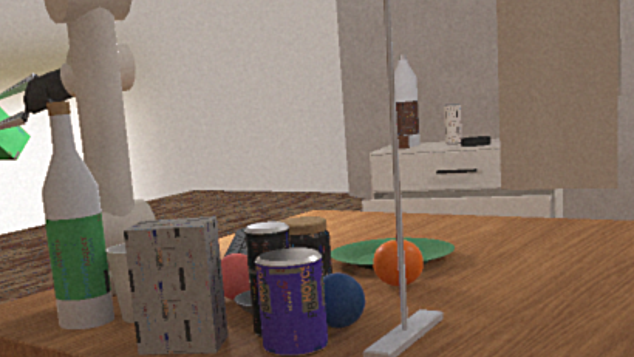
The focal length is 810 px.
At what distance from the camera does the ball at column 342, row 300 appear? In metres, please. A rough figure will do. Answer in a sentence.
It's about 0.95m away.
What distance separates the can at column 291, row 302 from the camera? In metres, please. A rough figure will do. Answer in a sentence.
It's about 0.87m away.
Between the spot at column 141, row 204 and the bottle at column 74, row 231, which is at greater depth? Answer in a sentence.
My answer is the spot at column 141, row 204.
